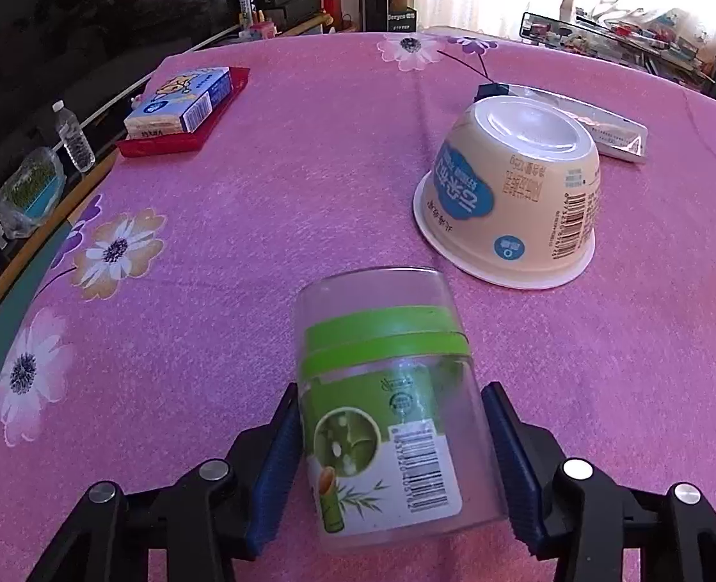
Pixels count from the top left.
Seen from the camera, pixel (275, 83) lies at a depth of 28 cm.
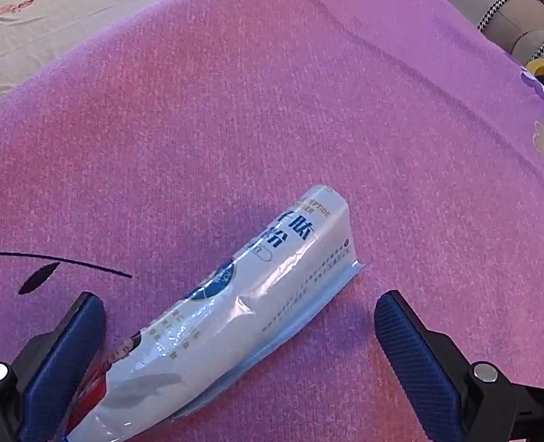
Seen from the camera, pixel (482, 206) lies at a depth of 15 cm.
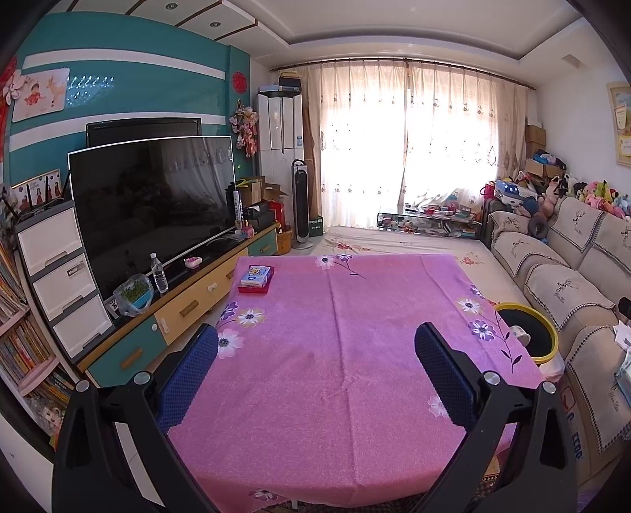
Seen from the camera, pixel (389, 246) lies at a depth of 220 cm.
